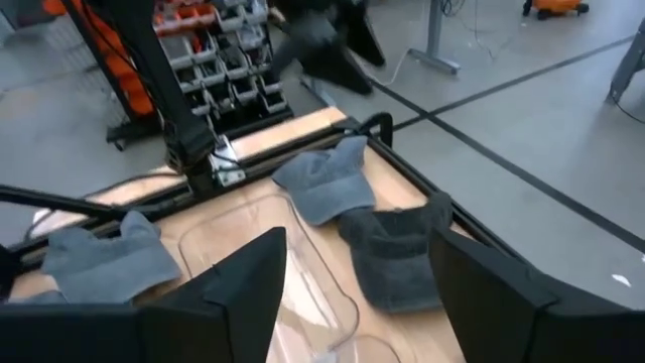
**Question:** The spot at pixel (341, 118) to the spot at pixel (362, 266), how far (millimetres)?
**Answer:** 449 millimetres

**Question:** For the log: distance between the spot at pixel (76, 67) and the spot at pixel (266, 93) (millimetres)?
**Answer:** 1328 millimetres

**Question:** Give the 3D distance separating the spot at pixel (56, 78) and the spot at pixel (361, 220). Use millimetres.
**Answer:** 4997 millimetres

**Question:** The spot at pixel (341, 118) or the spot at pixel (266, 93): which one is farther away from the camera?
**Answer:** the spot at pixel (266, 93)

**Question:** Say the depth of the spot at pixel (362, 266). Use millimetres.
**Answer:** 493 millimetres

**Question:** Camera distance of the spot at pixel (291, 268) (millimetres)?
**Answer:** 525 millimetres

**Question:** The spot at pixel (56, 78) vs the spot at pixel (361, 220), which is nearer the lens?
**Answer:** the spot at pixel (361, 220)

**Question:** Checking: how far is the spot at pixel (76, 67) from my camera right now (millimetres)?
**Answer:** 2235 millimetres

